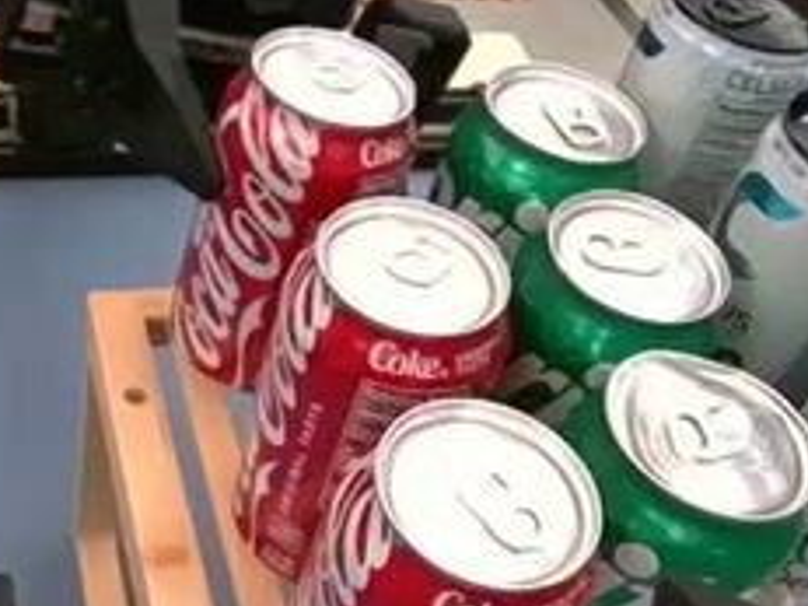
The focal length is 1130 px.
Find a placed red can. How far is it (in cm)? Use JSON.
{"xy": [386, 341], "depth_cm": 29.8}
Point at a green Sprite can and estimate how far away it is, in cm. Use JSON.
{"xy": [627, 274], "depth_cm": 32.3}
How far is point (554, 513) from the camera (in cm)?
26.3
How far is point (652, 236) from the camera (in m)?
0.333
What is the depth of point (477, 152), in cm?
36.8
